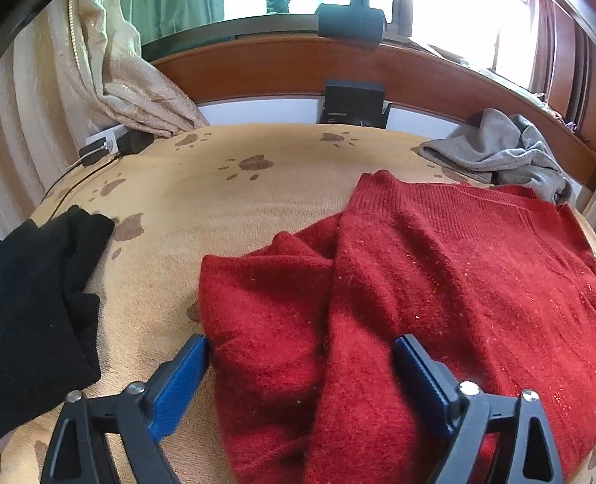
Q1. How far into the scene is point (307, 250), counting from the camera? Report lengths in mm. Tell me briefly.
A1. Maybe 150 mm.

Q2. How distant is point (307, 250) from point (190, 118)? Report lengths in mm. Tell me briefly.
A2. Best guess: 379 mm.

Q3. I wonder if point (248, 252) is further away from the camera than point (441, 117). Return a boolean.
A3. False

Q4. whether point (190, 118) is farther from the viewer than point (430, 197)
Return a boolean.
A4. True

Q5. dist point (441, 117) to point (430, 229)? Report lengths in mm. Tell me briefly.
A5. roughly 351 mm

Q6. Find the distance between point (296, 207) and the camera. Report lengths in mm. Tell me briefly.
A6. About 214 mm.

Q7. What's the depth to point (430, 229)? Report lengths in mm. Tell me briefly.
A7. It's roughly 151 mm from the lens.

